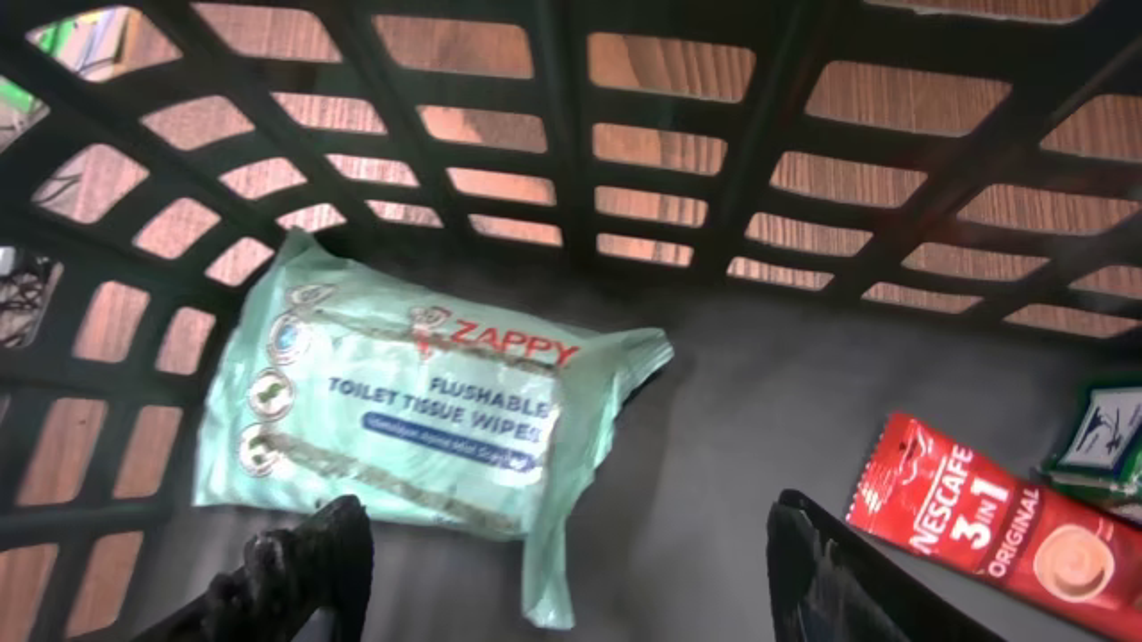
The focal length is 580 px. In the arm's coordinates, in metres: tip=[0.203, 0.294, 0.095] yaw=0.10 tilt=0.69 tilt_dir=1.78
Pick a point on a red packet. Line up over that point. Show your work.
Red packet: at (966, 516)
Going straight down, the gripper lands at: (591, 497)
Offset right in the image ≈ 0.100 m
Offset up in the image ≈ -0.003 m
Image right, in the arm's axes = (cos(yaw), sin(yaw)) = (cos(0.10), sin(0.10)) = (0.995, 0.100)
Image up, in the arm's axes = (-sin(yaw), cos(yaw)) = (-0.100, 0.995)
Move = offset right * image right + offset up * image up = 0.100 * (0.995, 0.100) + (-0.003) * (-0.100, 0.995) = (0.100, 0.007) m
Goal = tip + move = (0.203, 0.294) + (0.100, 0.007) = (0.303, 0.301) m
Length of the move = sqrt(0.100^2 + 0.007^2) = 0.100 m
Lined up already (within 0.02 m)? 0.100 >= 0.02, so no
